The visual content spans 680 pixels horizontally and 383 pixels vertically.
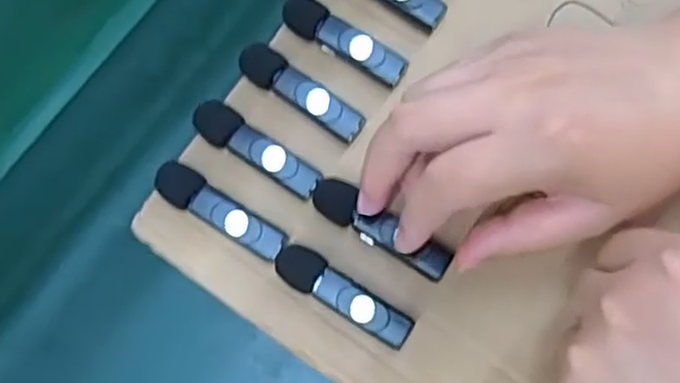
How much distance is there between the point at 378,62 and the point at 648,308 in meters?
0.170

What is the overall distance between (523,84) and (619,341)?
0.094 metres

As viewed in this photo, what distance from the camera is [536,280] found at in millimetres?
308

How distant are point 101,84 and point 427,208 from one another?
0.183 metres

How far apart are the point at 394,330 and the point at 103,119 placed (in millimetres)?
173

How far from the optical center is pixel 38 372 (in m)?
0.310

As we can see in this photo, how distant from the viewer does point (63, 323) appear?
1.033ft

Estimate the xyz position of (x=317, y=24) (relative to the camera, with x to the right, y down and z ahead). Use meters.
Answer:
(-0.011, -0.080, 0.332)

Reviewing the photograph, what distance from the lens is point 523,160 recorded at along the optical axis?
0.778 feet

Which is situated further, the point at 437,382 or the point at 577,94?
the point at 437,382

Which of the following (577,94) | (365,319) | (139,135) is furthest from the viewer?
(139,135)

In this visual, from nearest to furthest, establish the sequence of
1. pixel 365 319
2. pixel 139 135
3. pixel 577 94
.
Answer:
pixel 577 94
pixel 365 319
pixel 139 135

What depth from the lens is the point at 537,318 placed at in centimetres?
30.6

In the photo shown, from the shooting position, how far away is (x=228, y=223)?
30.5 centimetres

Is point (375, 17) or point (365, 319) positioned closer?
point (365, 319)

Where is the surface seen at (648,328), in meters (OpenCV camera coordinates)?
(0.090, 0.040, 0.203)

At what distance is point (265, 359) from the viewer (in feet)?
1.014

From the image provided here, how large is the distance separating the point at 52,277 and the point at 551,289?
0.742ft

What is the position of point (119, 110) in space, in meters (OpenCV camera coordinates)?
(-0.107, -0.039, 0.337)

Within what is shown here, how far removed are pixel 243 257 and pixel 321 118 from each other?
0.239 ft

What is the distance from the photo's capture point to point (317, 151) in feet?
1.085

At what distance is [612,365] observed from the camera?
0.675 ft

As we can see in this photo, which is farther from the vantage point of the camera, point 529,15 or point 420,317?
point 529,15
